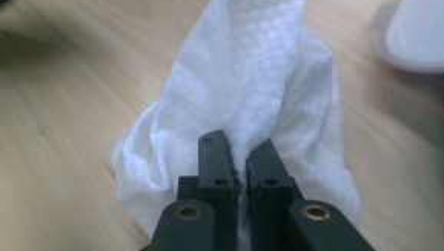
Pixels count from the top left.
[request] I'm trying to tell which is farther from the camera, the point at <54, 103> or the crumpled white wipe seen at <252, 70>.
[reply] The point at <54, 103>.
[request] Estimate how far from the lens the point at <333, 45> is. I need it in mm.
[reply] 182 mm.
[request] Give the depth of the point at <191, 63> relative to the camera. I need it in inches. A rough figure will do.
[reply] 4 in.
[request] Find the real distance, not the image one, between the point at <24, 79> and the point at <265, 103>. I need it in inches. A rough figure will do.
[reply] 6 in.
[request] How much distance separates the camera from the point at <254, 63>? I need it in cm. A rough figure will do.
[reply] 10 cm.
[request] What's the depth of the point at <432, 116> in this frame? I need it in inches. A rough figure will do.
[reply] 6 in.
